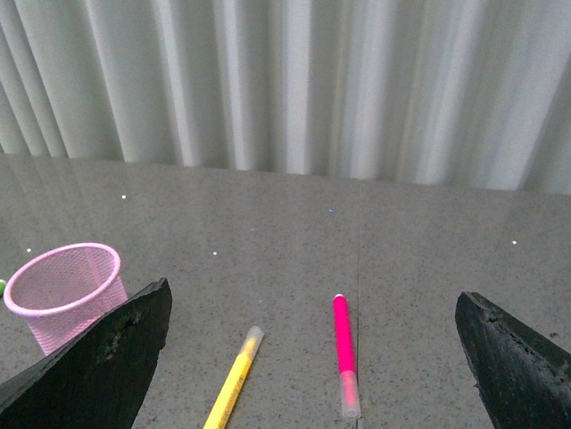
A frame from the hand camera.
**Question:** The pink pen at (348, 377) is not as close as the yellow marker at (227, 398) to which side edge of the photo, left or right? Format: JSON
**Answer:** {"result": "left"}

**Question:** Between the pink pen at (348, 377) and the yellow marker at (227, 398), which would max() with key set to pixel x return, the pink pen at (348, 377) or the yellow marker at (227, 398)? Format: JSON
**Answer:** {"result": "the pink pen"}

